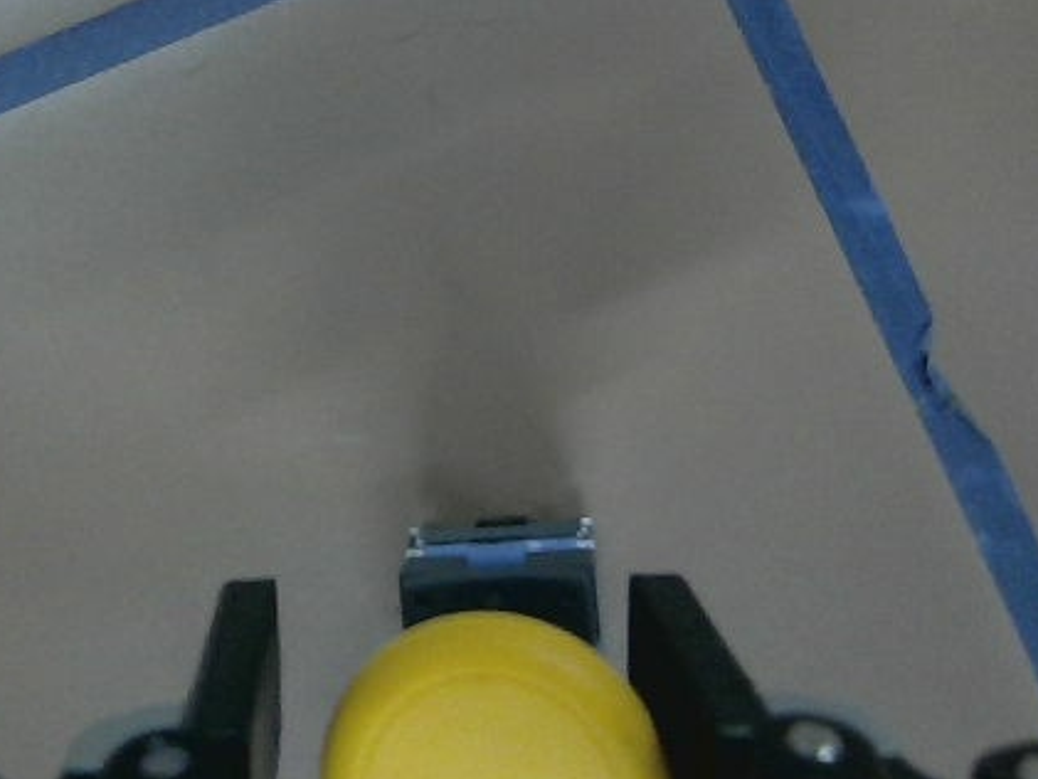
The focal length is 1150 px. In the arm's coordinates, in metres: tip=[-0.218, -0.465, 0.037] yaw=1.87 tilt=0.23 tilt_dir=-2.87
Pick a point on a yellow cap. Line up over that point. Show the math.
Yellow cap: pixel (496, 730)
Going straight down, the gripper lands at: (450, 647)
Offset right in the picture ≈ 0.003 m
Offset up in the picture ≈ -0.002 m
Picture right, in the arm's axes = (cos(yaw), sin(yaw)) = (cos(1.87), sin(1.87)) = (-0.295, 0.956)
Picture up, in the arm's axes = (-sin(yaw), cos(yaw)) = (-0.956, -0.295)
Move = offset right × picture right + offset up × picture up = 0.003 × (-0.295, 0.956) + (-0.002) × (-0.956, -0.295) = (0.001, 0.003) m
Goal = tip + move = (-0.218, -0.465) + (0.001, 0.003) = (-0.217, -0.462) m
Length of the move = √(0.001² + 0.003²) = 0.003 m
Lined up to begin with (within 0.02 m)? 0.003 < 0.02, so yes
